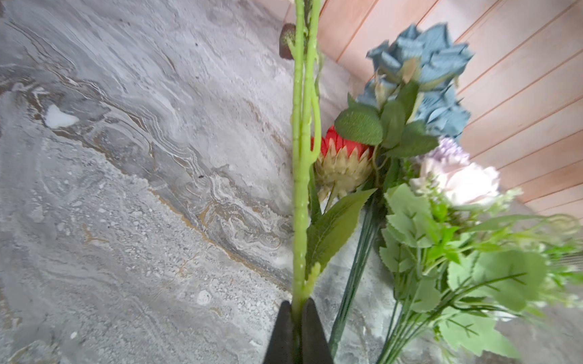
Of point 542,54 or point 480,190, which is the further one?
point 542,54

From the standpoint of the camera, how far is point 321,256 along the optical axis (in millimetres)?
169

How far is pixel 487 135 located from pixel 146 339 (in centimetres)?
60.3

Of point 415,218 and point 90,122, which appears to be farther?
point 90,122

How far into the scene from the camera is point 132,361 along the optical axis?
0.15m

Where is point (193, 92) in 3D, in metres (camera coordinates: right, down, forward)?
(-0.107, -0.091, 0.250)

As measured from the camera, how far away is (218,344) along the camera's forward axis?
17.4 centimetres

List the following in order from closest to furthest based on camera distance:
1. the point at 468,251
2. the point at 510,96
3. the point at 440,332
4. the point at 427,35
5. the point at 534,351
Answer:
the point at 468,251 < the point at 427,35 < the point at 440,332 < the point at 534,351 < the point at 510,96

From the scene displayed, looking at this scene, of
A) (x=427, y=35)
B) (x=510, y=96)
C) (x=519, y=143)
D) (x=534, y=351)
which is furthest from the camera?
(x=519, y=143)

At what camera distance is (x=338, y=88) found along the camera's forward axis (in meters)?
0.36

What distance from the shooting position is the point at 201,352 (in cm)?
16.8

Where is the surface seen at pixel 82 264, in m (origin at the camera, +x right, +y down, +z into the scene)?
(-0.145, 0.053, 0.160)

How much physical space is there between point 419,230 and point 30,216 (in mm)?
280

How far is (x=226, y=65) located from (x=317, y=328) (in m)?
0.29

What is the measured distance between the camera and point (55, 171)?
17.4 cm

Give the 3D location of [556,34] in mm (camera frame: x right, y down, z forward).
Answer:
(375, -196, 313)

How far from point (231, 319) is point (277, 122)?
0.662 ft

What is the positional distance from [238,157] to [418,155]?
171 millimetres

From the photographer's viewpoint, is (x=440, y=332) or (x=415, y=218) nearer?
(x=415, y=218)

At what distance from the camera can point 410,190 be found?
166mm

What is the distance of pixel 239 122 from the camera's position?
26.0cm

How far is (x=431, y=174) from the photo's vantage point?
166 mm

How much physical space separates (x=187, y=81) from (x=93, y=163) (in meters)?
0.12
